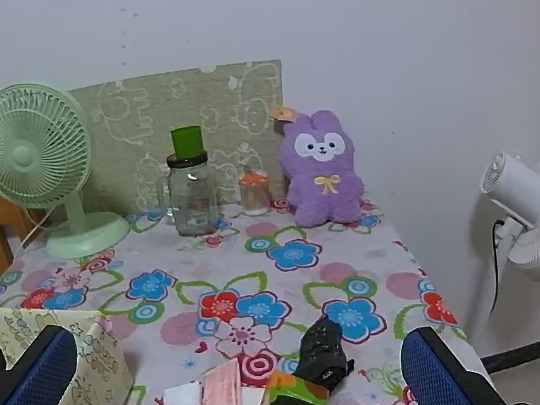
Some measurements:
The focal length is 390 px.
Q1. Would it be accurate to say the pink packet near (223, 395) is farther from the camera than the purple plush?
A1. no

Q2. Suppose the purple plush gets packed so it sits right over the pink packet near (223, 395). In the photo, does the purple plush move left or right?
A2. left

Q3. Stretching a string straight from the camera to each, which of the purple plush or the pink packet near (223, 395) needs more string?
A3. the purple plush

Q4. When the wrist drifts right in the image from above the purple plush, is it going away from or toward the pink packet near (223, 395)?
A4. away from

